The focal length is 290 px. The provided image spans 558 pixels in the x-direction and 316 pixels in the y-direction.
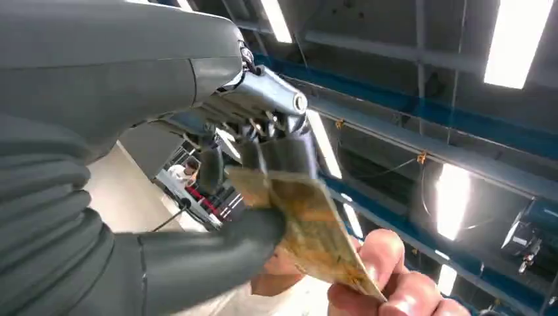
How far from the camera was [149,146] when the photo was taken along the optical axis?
530 mm
